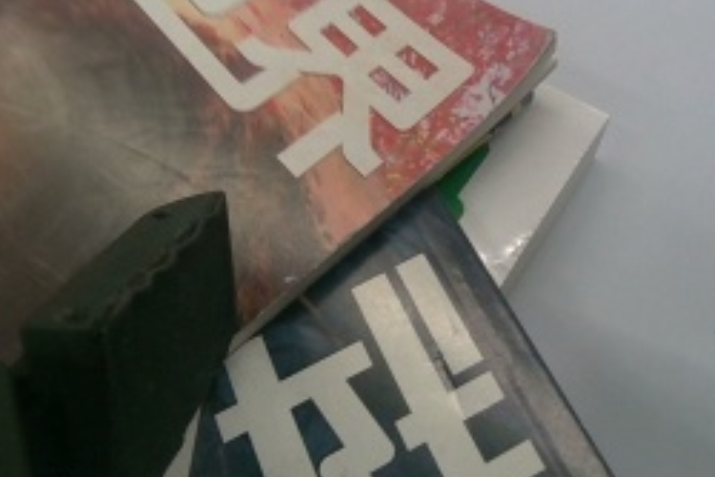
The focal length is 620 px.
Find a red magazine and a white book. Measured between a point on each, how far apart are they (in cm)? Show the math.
Red magazine: at (107, 64), depth ≈ 11.7 cm
White book: at (536, 172), depth ≈ 12.8 cm
Gap in the image plane ≈ 8.5 cm
Depth gap = 12.8 - 11.7 = 1.1 cm
Straight-line distance = √(gap in the image plane² + depth gap²) = √(8.5² + 1.1²) = 8.6 cm
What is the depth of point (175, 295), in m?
0.070
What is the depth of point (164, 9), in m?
0.126
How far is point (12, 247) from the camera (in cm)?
9.7
